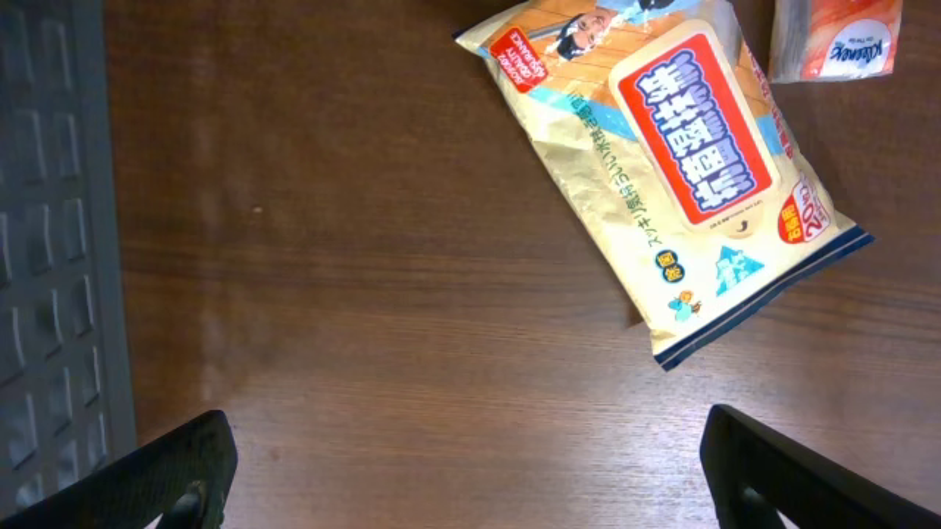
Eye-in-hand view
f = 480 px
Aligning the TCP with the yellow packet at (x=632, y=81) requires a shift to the right.
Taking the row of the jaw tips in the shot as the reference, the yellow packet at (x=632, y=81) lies above it.
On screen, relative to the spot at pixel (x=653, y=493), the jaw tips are higher.
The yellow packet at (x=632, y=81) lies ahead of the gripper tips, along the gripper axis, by 17.8 cm.
